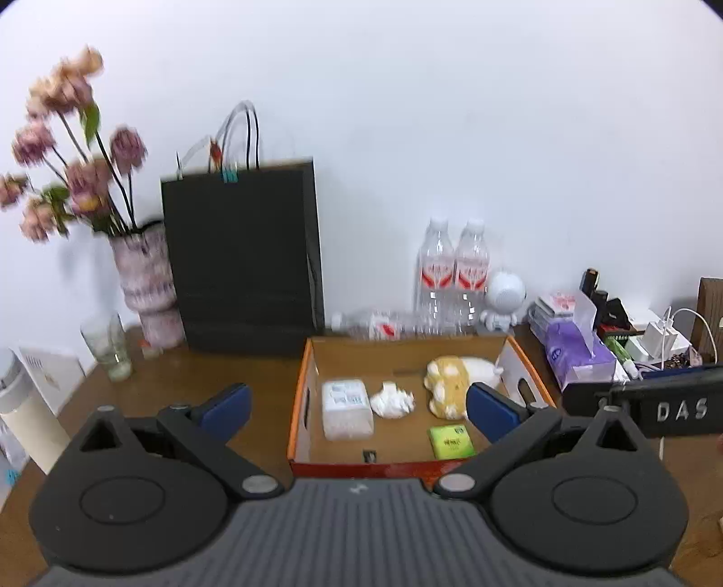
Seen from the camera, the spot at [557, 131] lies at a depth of 49 cm.
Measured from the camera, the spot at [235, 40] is 42 cm away.
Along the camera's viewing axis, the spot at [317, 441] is 42 cm out.
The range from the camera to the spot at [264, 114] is 50 cm.
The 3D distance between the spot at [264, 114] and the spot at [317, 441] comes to 52 cm.
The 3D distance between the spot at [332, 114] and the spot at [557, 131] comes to 41 cm.
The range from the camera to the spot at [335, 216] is 59 cm.
